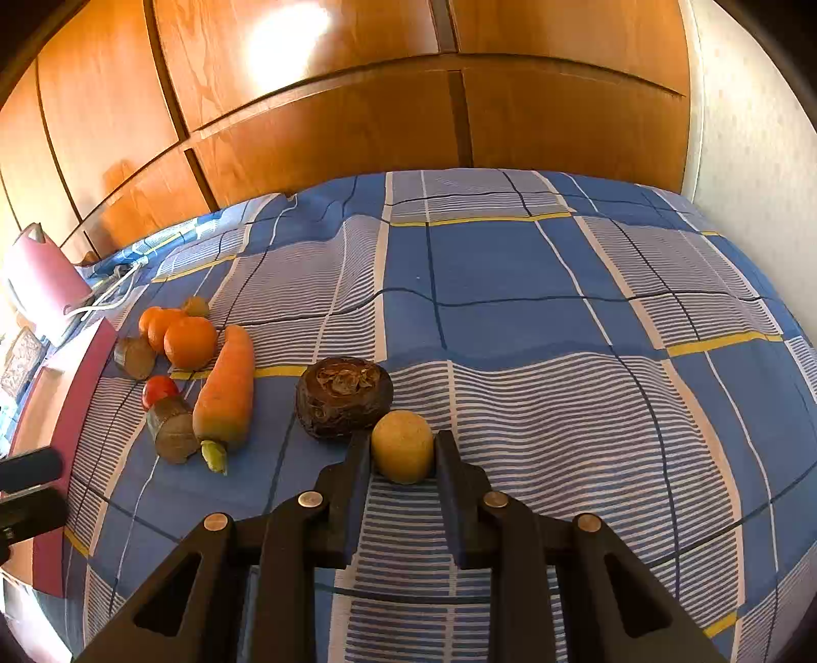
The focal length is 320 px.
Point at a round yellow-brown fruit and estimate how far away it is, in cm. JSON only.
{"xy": [401, 436], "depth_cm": 11.2}
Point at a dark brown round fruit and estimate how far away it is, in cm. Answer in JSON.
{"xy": [341, 394], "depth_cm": 12.9}
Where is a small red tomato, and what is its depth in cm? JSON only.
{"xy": [157, 387], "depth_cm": 15.6}
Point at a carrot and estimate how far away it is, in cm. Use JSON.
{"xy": [222, 413], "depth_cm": 12.7}
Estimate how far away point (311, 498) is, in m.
0.077
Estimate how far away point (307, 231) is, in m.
0.287
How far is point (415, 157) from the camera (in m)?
0.354
